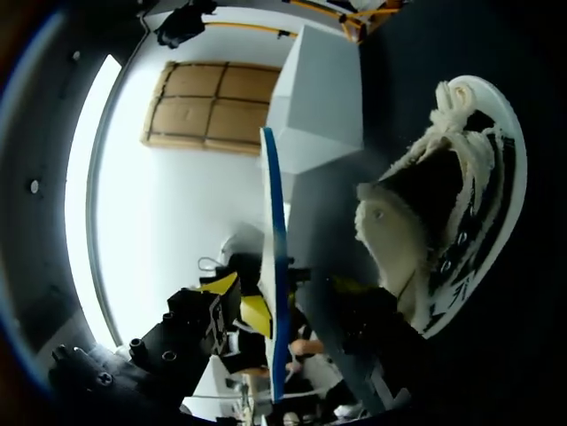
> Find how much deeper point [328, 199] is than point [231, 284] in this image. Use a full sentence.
From the viewpoint, point [328, 199] is farther than point [231, 284] by approximately 12.2 in.
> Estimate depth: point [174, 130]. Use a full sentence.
From the look of it, point [174, 130] is 46.4 in from the camera.
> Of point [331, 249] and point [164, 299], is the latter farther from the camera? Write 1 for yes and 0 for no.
1
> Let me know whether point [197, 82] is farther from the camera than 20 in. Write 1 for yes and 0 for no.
1
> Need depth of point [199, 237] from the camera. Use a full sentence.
Point [199, 237] lies at roughly 55.7 in from the camera.
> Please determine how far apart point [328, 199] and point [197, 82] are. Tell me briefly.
Straight-line distance, point [328, 199] to point [197, 82]: 58.6 in.
